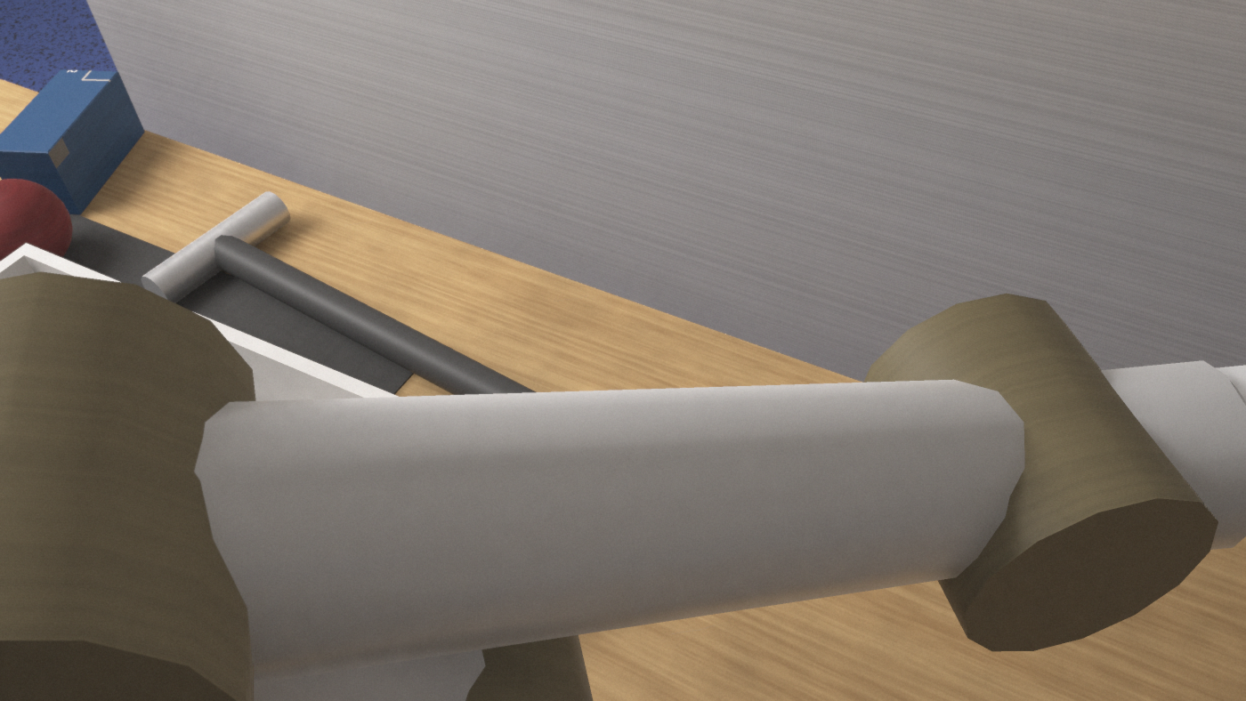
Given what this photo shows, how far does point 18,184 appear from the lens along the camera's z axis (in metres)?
0.716

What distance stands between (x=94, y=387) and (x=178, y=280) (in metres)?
0.517

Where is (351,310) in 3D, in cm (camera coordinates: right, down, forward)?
(-17.5, -2.6, 67.0)

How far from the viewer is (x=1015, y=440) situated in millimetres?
349

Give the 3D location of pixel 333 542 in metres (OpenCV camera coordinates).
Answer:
(-0.067, 0.044, 0.240)

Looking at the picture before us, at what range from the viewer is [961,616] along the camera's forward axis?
36.5 centimetres

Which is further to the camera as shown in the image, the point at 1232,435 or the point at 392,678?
the point at 1232,435

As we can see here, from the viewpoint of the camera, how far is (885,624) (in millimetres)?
529

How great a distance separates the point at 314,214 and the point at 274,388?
0.751 ft

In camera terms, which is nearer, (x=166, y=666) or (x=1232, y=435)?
(x=166, y=666)

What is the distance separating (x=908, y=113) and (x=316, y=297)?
0.489m

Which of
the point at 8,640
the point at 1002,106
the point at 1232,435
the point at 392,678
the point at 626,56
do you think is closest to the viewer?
the point at 8,640

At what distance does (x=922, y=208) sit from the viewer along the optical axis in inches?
35.37

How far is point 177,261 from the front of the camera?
2.332ft

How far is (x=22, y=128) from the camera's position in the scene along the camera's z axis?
777 mm

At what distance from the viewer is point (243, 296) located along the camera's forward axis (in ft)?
2.369

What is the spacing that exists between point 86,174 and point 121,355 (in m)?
0.649

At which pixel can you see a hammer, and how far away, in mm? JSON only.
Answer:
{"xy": [316, 299], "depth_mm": 681}
